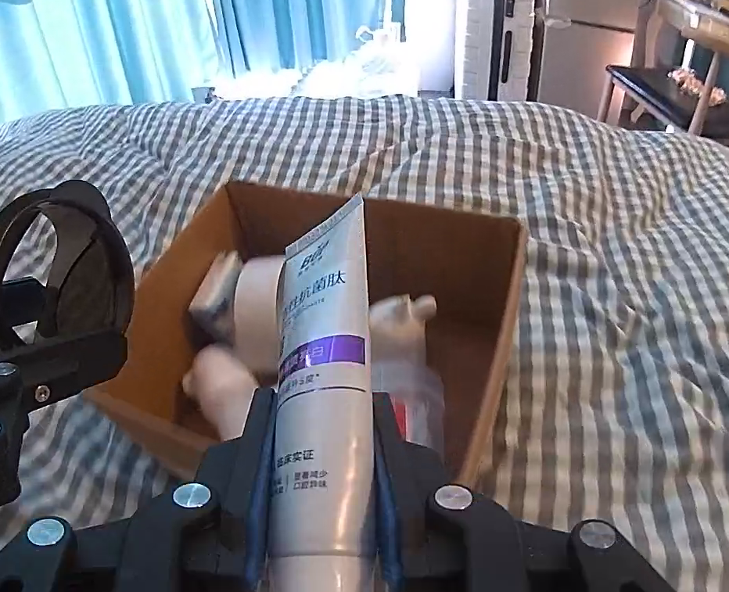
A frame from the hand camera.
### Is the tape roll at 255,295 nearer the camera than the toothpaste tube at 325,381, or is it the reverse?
Pretty sure it's the toothpaste tube.

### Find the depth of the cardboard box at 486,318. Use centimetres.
Close to 35 cm.

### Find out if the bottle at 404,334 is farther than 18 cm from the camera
Yes

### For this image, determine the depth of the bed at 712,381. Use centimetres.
Approximately 28 cm.

